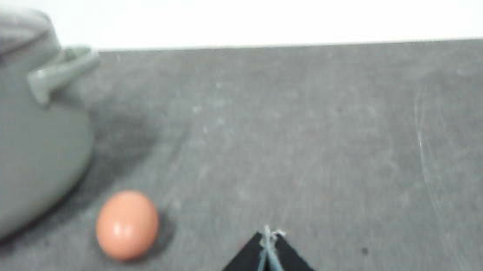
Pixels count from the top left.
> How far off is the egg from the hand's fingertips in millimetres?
174
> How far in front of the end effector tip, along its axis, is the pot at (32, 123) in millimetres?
166
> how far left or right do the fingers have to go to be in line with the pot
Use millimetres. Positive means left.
+176
